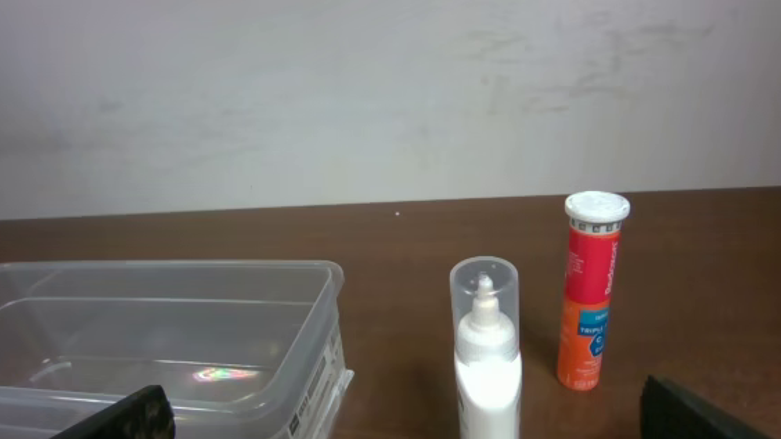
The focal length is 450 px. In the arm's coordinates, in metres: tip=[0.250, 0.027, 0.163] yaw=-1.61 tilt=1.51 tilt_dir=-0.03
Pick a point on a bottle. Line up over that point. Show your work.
Bottle: pixel (482, 274)
Where the gripper would land: below the image
Offset right in the image ≈ 0.038 m
Offset up in the image ≈ 0.108 m
Image right, in the arm's axes = (cos(yaw), sin(yaw)) = (cos(-1.61), sin(-1.61)) = (-0.039, -0.999)
Image up, in the arm's axes = (-sin(yaw), cos(yaw)) = (0.999, -0.039)
Move = offset right × image right + offset up × image up = 0.038 × (-0.039, -0.999) + 0.108 × (0.999, -0.039) = (0.106, -0.042) m
Goal = tip + move = (0.250, 0.027) + (0.106, -0.042) = (0.356, -0.015) m
Distance to move = √(0.106² + (-0.042)²) = 0.114 m
Lined up to begin with (within 0.02 m)? 0.114 ≥ 0.02, so no
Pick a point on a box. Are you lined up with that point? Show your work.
Box: pixel (74, 331)
Where the gripper would land: below the image
Offset right in the image ≈ -0.302 m
Offset up in the image ≈ 0.242 m
Image right, in the arm's axes = (cos(yaw), sin(yaw)) = (cos(-1.61), sin(-1.61)) = (-0.039, -0.999)
Image up, in the arm's axes = (-sin(yaw), cos(yaw)) = (0.999, -0.039)
Move = offset right × image right + offset up × image up = -0.302 × (-0.039, -0.999) + 0.242 × (0.999, -0.039) = (0.254, 0.292) m
Goal = tip + move = (0.250, 0.027) + (0.254, 0.292) = (0.504, 0.319) m
Distance to move = √(0.254² + 0.292²) = 0.387 m
Lined up (within 0.02 m)? 0.387 ≥ 0.02, so no
